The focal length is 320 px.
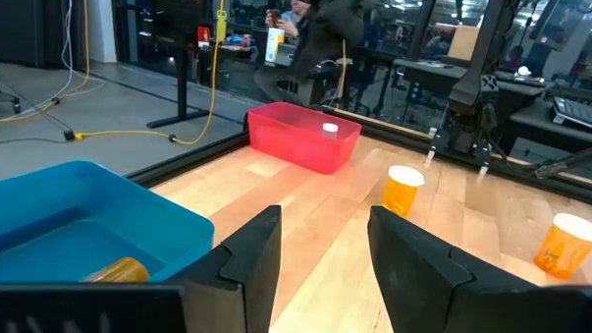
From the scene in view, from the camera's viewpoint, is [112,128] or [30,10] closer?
[112,128]

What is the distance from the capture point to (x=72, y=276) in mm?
270

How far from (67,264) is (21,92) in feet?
12.252

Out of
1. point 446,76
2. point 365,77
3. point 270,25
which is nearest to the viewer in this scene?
point 446,76

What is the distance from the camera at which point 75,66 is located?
12.210 ft

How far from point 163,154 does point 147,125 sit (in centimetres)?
62.5

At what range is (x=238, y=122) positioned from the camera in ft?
10.730

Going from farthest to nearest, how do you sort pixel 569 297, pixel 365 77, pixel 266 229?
1. pixel 365 77
2. pixel 266 229
3. pixel 569 297

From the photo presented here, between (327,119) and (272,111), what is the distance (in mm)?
109

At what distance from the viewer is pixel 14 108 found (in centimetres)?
266.3

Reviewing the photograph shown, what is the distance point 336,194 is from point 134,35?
4.617 meters

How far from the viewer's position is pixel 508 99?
100.8 cm

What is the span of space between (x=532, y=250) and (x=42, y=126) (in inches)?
123.36

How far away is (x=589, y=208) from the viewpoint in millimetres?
587

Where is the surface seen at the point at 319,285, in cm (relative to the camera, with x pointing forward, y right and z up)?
(30.8, 2.3, -11.6)

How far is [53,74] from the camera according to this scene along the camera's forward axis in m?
3.764

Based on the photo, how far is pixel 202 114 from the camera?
10.807ft

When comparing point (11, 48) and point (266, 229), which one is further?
point (11, 48)

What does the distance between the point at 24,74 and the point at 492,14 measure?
4.638 m

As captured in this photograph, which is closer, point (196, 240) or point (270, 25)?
point (196, 240)

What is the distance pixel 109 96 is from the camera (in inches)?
131.73

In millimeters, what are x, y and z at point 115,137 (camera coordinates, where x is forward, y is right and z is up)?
(2514, -1437, 234)

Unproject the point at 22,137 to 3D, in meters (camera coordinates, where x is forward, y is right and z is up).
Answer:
(2.267, -1.974, 0.212)
